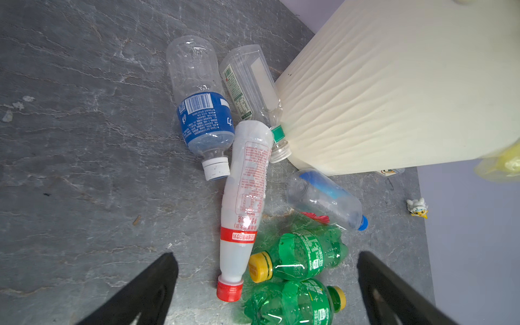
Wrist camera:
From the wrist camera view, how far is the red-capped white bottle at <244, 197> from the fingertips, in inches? 5.0
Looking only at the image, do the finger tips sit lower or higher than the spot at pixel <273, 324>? higher
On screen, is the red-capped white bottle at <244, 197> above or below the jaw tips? above
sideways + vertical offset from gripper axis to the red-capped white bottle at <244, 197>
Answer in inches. left by 0.8, down by 1.9
